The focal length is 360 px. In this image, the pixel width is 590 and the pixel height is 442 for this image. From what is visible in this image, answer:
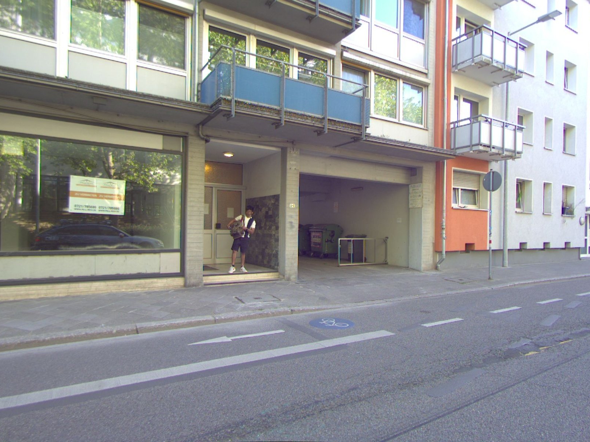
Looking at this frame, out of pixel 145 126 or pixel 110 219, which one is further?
pixel 110 219

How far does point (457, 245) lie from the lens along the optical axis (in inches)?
511

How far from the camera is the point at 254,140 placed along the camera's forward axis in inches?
357

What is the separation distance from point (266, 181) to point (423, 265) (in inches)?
238

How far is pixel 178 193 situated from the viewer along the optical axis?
807cm

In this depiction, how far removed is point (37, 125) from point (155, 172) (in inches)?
160

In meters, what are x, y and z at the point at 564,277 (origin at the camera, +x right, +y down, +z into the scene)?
(8.48, 1.72, 11.69)

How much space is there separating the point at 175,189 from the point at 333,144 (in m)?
4.46

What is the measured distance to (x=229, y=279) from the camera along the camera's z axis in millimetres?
8900

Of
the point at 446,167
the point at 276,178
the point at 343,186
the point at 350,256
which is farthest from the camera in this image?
the point at 343,186

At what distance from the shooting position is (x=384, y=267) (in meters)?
11.8

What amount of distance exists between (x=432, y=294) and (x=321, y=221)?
24.8ft

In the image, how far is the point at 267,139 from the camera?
925 cm

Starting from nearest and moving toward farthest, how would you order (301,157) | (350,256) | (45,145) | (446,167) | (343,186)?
(45,145) → (301,157) → (446,167) → (350,256) → (343,186)

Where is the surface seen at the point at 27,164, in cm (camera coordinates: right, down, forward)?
(-912, -186, 1212)

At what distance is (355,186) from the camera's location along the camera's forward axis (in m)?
15.1

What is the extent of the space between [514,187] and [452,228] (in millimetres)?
5318

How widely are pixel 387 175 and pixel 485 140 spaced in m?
3.31

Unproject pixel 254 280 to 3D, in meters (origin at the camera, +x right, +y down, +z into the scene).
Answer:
(-0.99, 1.41, 8.94)

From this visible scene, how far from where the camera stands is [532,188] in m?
15.8

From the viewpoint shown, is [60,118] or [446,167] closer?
[60,118]

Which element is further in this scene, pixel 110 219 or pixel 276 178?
pixel 110 219

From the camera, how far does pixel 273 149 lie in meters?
9.81
